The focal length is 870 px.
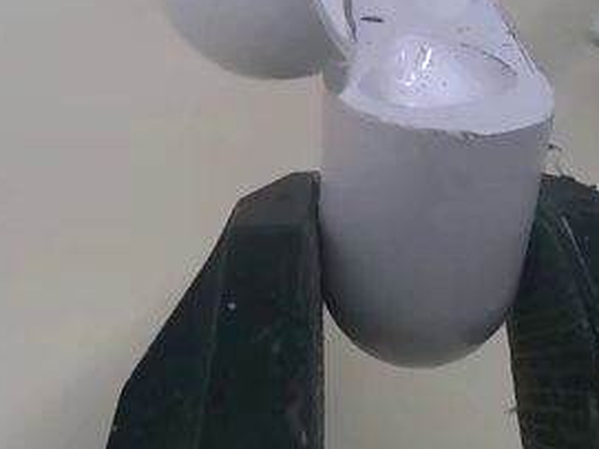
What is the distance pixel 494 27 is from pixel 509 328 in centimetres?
3.0

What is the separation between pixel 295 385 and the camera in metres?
0.065

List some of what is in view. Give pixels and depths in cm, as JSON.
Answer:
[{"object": "earbud case", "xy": [421, 164], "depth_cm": 7.2}]

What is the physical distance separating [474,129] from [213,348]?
27 millimetres

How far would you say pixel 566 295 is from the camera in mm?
71

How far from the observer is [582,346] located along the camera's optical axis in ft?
0.221

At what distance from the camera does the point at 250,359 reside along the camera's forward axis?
0.067 metres

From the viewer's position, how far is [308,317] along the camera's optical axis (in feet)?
0.230

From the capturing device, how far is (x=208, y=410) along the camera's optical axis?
65 millimetres

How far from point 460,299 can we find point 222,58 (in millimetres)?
31

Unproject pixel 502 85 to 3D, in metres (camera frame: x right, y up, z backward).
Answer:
(0.018, 0.013, -0.076)

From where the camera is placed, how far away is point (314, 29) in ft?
0.234

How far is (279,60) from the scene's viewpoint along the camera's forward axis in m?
0.075

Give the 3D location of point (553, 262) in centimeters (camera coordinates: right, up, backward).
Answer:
(2.2, -0.3, -7.5)
